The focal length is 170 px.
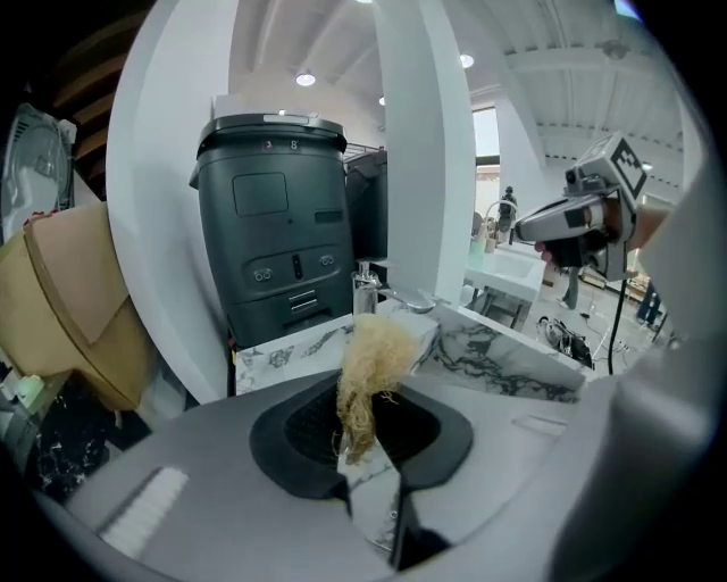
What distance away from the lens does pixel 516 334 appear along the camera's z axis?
255mm

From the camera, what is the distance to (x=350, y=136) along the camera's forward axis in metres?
4.442

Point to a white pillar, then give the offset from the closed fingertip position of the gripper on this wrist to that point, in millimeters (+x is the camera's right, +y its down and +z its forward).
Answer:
(420, 148), offset (177, -471, 301)

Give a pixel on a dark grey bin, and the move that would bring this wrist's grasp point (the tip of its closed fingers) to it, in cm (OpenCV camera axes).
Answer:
(273, 227), offset (-27.1, -23.8, 36.8)

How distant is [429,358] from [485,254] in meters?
0.921

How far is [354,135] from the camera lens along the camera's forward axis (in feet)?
14.711

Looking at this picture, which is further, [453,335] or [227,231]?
[227,231]

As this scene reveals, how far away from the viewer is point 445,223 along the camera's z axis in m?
0.443

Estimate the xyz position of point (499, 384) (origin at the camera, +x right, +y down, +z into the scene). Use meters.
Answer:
(0.303, 0.209, 0.279)

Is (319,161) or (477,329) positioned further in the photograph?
(319,161)

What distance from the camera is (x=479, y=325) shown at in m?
0.306

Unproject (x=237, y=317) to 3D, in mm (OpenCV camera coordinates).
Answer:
(-416, 102, 515)

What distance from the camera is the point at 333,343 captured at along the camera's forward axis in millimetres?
322

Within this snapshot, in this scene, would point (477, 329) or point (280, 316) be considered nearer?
point (477, 329)

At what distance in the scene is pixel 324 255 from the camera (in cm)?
61.1

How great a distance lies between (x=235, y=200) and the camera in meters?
0.395

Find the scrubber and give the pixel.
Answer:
(369, 348)

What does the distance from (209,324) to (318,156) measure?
2.588ft

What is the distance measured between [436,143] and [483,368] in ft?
1.920

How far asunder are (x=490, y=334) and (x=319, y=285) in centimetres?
54.7
